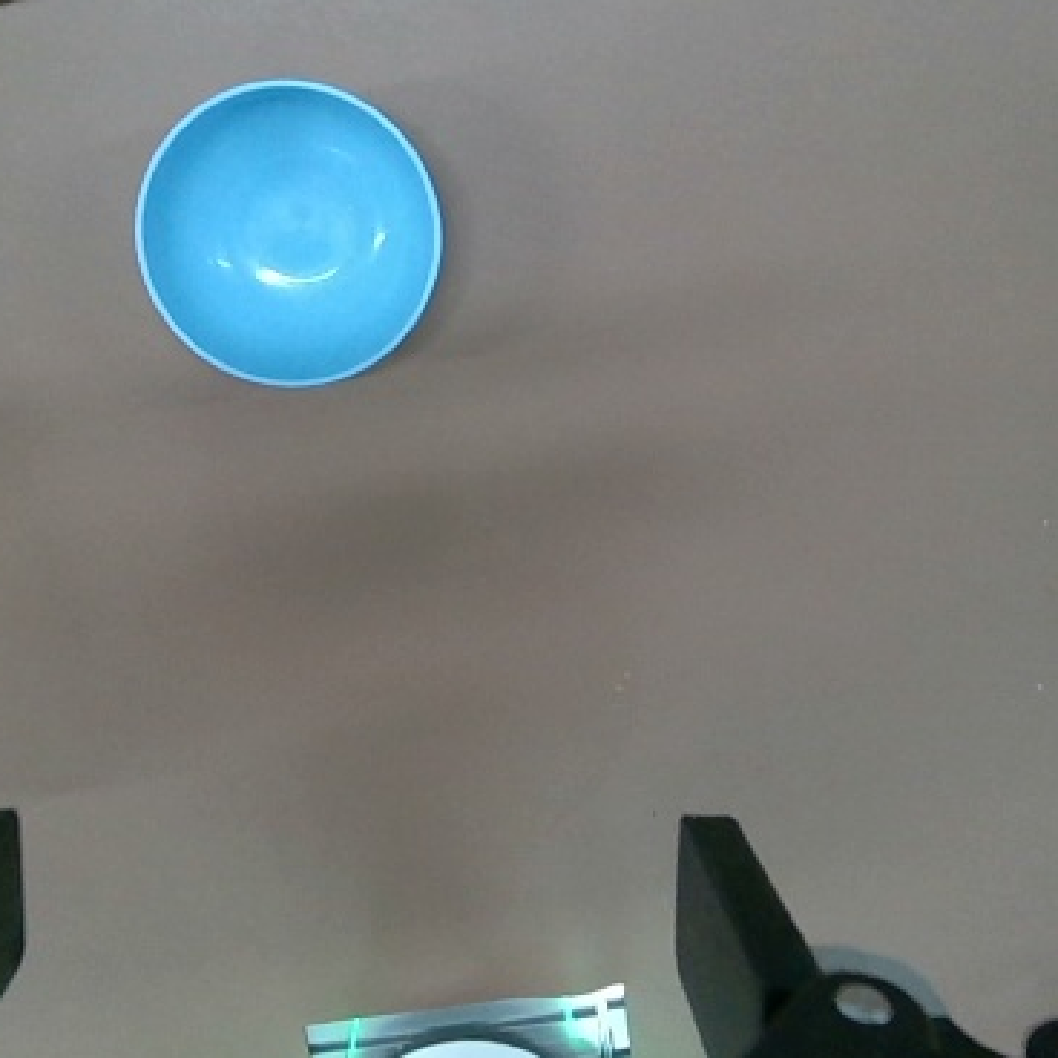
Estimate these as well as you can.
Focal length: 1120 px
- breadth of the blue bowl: 13.4 cm.
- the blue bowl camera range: 52.2 cm.
